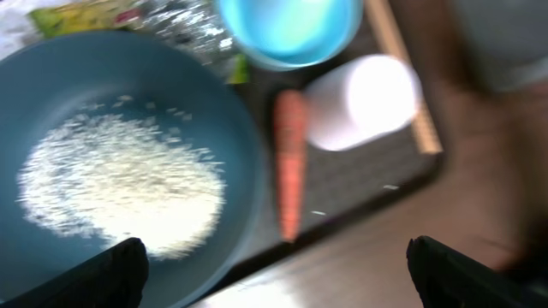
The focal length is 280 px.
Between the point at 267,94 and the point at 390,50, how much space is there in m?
0.145

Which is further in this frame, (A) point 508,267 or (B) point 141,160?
(A) point 508,267

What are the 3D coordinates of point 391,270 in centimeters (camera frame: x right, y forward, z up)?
(12.0, 28.8, -12.1)

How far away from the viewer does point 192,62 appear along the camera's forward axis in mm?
201

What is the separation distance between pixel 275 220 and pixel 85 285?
7.82 inches

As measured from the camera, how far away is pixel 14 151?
0.673 ft

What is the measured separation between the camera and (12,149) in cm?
20.4

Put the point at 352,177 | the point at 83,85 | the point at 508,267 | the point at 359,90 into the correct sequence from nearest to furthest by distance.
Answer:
the point at 359,90
the point at 83,85
the point at 352,177
the point at 508,267

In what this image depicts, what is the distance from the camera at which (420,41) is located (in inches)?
12.13

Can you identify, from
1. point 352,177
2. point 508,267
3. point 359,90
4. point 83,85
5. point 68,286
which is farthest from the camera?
point 508,267

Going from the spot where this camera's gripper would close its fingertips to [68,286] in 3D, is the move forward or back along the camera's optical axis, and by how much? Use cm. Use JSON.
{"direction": "back", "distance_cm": 2.9}

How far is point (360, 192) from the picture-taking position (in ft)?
0.929

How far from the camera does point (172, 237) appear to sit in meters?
0.237

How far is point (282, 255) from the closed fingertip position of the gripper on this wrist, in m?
0.176

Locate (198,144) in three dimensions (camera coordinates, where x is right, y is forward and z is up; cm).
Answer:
(-6.7, 23.9, 0.9)

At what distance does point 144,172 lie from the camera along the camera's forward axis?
0.761 ft

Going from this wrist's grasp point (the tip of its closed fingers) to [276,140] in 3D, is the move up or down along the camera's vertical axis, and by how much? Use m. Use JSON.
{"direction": "up", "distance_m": 0.046}

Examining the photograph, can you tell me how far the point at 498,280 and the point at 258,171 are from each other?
0.160 m

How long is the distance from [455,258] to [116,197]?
0.237 metres

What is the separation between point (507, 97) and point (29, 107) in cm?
48.0

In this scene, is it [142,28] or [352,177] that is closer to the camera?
[142,28]

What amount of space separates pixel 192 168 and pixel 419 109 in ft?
0.803

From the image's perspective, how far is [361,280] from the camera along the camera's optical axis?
0.280 m

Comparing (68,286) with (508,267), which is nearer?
(68,286)

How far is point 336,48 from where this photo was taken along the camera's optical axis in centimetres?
22.7

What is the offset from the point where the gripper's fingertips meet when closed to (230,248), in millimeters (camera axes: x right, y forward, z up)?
(-33, 111, -36)

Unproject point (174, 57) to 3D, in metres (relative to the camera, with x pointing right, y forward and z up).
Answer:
(-0.074, 0.200, 0.070)
